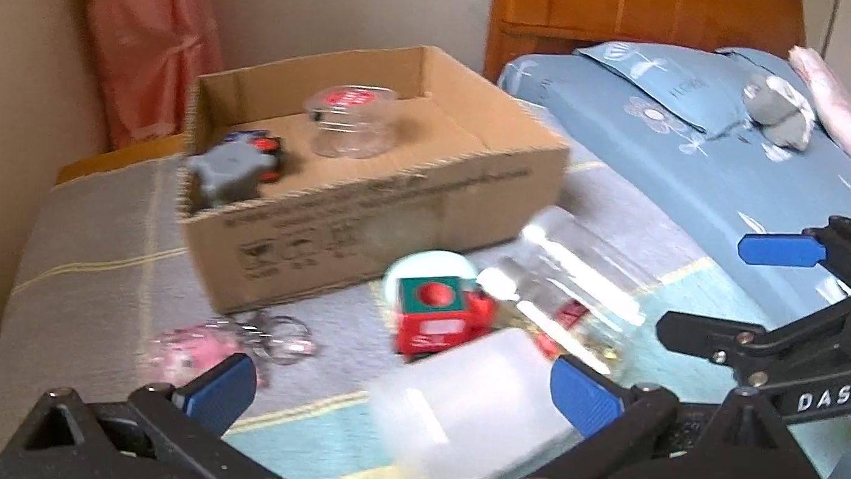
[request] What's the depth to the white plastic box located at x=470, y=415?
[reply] Roughly 18.4 cm.
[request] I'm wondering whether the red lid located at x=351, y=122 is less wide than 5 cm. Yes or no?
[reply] no
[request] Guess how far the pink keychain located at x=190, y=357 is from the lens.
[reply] I'd estimate 21.8 cm.
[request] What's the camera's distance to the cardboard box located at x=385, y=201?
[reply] That's 26.0 cm.
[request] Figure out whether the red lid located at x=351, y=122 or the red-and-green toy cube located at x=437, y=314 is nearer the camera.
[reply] Looks like the red-and-green toy cube.
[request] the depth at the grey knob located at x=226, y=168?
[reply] Depth: 24.0 cm.
